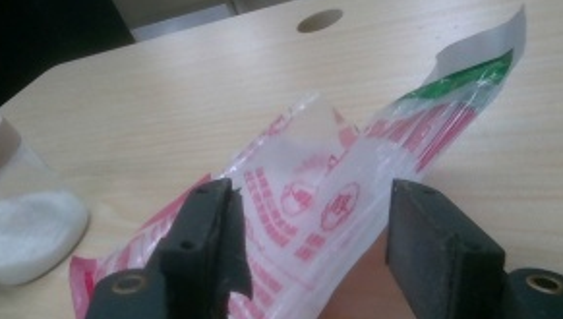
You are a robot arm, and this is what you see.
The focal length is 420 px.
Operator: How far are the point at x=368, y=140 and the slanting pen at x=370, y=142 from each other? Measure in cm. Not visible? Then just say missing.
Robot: missing
